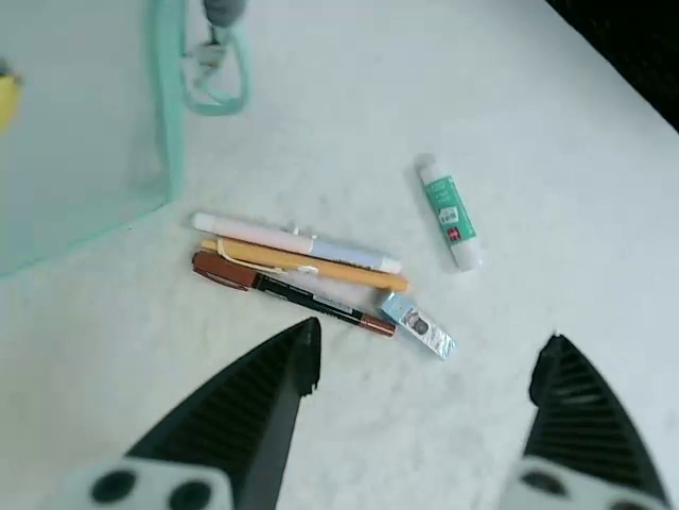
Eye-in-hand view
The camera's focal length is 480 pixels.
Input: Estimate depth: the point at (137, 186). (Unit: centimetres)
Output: 30.5
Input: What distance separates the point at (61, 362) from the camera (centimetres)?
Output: 28.2
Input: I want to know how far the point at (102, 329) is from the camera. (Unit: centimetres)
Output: 29.0
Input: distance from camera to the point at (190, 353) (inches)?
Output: 11.7
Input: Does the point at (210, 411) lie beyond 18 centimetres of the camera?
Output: No.
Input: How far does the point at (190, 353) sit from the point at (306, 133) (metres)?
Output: 0.166
